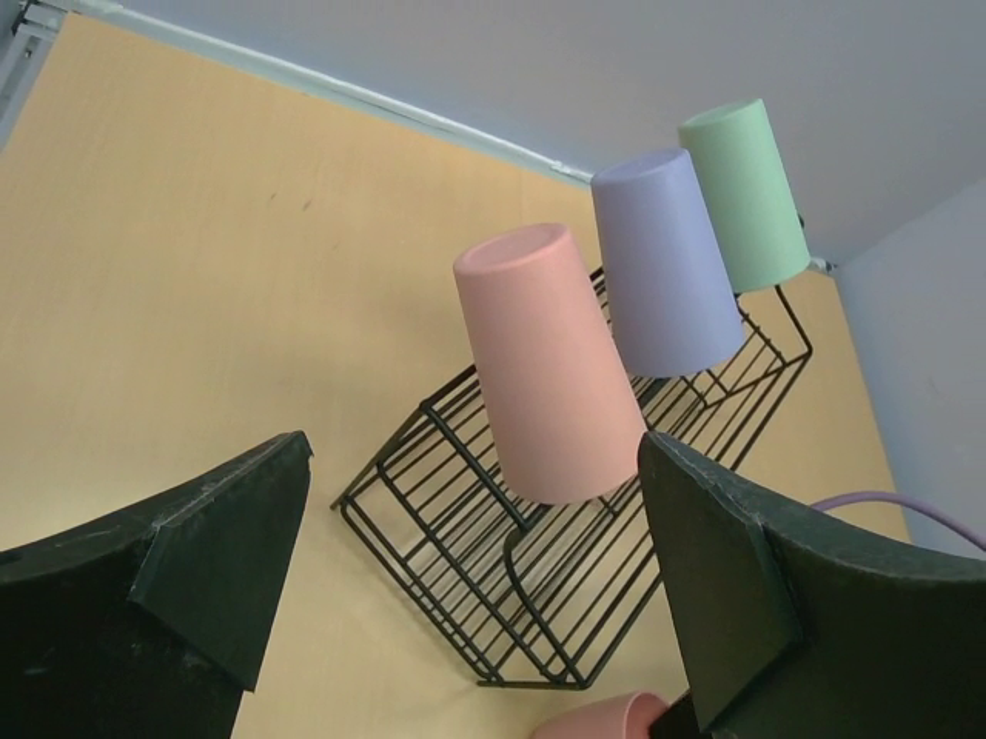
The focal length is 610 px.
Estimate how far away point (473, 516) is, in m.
0.56
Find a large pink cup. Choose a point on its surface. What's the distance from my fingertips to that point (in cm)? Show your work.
Where the fingertips would meet: at (473, 443), depth ≈ 14.9 cm
Large pink cup: at (566, 424), depth ≈ 29.4 cm
Ahead = object depth - fingertip depth = 29.4 - 14.9 = 14.5 cm
Right of the fingertips ≈ 3.9 cm
Down from the fingertips ≈ 0.6 cm
Total distance = sqrt(ahead^2 + right^2 + down^2) = sqrt(14.5^2 + 3.9^2 + 0.6^2) = 15.0 cm
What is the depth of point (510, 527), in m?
0.56
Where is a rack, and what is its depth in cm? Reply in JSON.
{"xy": [535, 578], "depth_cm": 55.9}
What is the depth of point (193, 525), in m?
0.09
